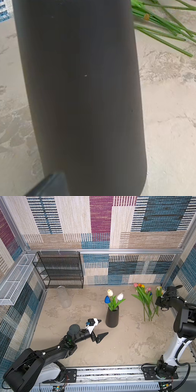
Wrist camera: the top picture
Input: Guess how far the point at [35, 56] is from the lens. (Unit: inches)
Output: 6.9 in
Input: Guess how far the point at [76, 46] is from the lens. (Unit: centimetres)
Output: 16.2 cm
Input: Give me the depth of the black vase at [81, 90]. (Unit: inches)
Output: 7.1 in
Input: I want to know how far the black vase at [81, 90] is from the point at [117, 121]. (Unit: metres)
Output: 0.039 m
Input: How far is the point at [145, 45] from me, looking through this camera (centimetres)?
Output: 49.7 cm
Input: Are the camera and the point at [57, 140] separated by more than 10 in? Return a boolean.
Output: false
